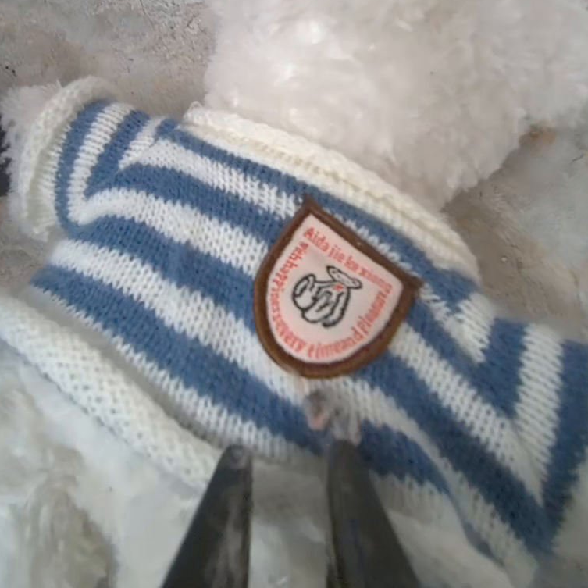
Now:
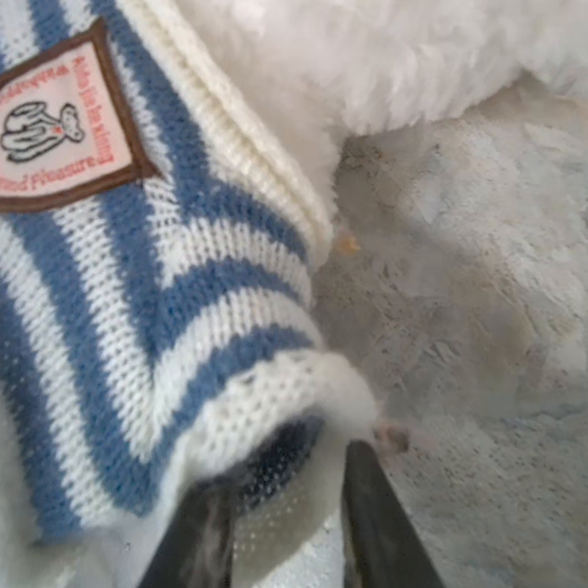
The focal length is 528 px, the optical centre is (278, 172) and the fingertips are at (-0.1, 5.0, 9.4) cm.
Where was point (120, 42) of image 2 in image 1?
[328, 204]
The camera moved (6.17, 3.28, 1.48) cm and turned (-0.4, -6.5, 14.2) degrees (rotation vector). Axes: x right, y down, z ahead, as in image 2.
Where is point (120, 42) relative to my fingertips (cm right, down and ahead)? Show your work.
Match in image 1: (328, 204)
Lens distortion: small
Without the rotation = (328, 204) rotated by (0.4, 6.5, -14.2) degrees = (395, 180)
Parallax in x = 395 - 120 = 275 px
Pixels from centre = 395 - 278 = 117 px
Depth = (focal length * move right - pixels from centre * move ahead) / parallax = (528 * 6.17 - 117 * 1.48) / 275 = (3257.76 - 173.16) / 275 = 3084.6 / 275 = 11.2 cm
Right of the camera ~ -3.3 cm
Down from the camera ~ -2.6 cm
Offset = (right, down, depth) - fingertips = (-3.3, -2.6, 11.2) - (-0.1, 5.0, 9.4) = (-3.2, -7.6, 1.8) cm
Is that point where the fingertips would close? no
